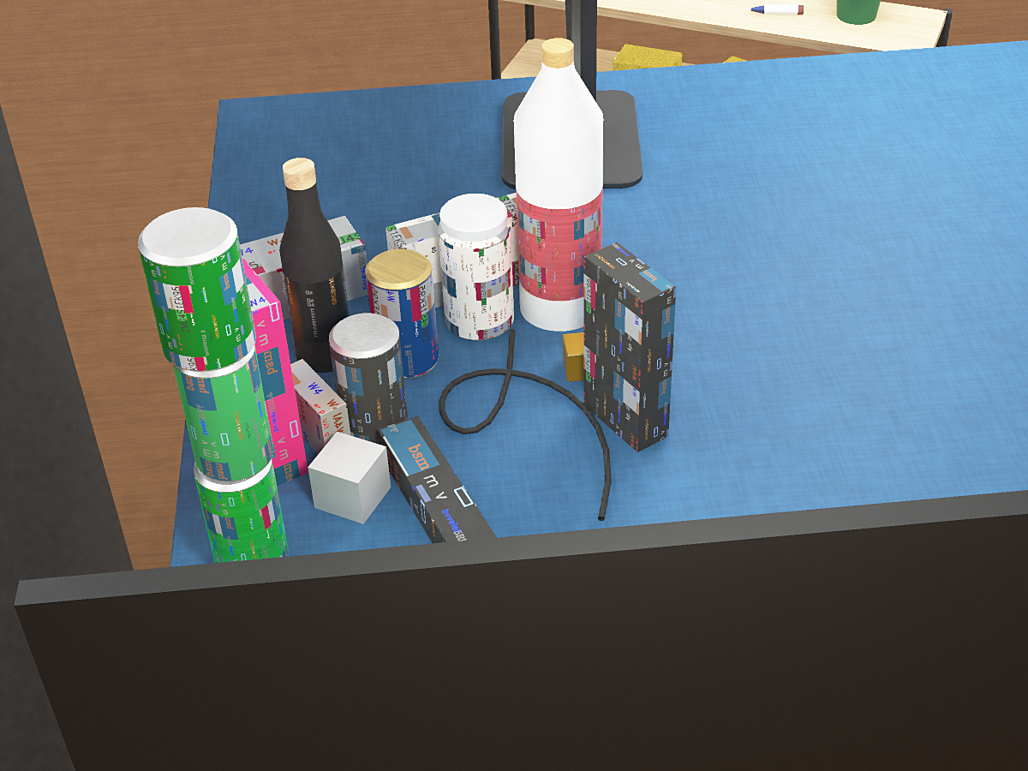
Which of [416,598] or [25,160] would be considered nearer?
[416,598]

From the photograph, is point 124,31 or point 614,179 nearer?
point 614,179

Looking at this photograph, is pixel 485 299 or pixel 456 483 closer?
pixel 456 483

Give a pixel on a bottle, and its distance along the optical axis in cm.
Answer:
[557,190], 147.3 cm

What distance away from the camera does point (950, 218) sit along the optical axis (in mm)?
1726

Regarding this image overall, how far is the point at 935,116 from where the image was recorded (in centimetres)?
189.6

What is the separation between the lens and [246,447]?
4.035ft

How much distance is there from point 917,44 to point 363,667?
1.62 meters

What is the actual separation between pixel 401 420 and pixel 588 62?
0.56 meters

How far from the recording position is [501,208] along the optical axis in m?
1.51

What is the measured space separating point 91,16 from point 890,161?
9.809 ft

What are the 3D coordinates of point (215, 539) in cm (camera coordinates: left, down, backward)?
(25.9, 13.3, -129.8)

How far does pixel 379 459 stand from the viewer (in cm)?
137.7

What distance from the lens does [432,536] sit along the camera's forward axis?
4.435 ft

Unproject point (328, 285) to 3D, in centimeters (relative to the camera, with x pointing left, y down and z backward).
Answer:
(18.3, -9.9, -148.1)

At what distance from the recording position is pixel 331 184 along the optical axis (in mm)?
1816

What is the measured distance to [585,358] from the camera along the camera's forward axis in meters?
1.46

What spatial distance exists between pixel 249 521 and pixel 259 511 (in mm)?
12
